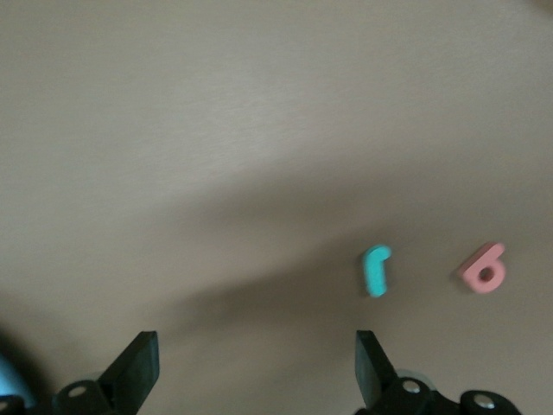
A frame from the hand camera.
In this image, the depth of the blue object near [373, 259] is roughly 22.0 cm.
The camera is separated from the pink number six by 23.2 cm.
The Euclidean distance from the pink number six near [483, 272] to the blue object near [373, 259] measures 8.2 cm.
